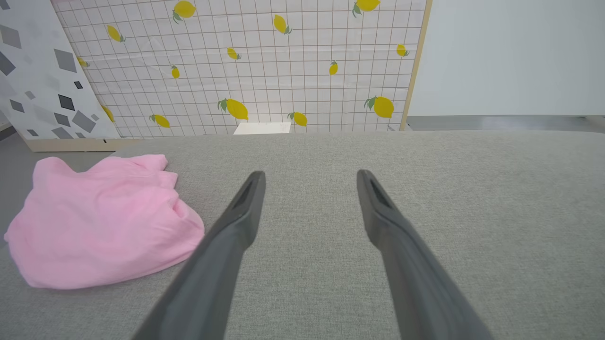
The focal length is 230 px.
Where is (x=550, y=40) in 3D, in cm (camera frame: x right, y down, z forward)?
(98.5, -47.0, 84.6)

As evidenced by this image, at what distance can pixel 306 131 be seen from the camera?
3.192ft

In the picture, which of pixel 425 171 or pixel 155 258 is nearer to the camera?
pixel 155 258

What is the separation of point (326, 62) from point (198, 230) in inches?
29.00

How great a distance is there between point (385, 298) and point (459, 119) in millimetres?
1153

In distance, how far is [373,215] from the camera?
85 millimetres

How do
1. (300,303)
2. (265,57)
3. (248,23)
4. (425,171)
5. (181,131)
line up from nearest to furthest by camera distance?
(300,303) < (425,171) < (248,23) < (265,57) < (181,131)

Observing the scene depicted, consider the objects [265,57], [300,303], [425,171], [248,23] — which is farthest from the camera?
[265,57]

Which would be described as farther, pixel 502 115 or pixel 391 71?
pixel 502 115

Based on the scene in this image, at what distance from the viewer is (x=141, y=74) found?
0.86m

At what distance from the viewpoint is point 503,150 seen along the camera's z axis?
1.193 ft

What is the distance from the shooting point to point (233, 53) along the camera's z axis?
0.80m

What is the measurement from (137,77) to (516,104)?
1.62m

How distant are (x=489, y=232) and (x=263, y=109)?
32.43 inches

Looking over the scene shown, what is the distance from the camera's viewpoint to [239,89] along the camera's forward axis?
879mm

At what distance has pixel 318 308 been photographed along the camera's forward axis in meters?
0.19

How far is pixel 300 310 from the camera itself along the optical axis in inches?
7.42

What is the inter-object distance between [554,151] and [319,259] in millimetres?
435

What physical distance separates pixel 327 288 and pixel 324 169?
0.17m

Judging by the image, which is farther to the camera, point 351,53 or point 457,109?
point 457,109

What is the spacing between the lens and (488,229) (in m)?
0.24

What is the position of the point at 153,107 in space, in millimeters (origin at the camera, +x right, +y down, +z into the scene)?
(-615, -218, 943)

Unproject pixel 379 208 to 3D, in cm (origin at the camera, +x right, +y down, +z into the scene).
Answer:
(2.9, 1.8, 8.4)
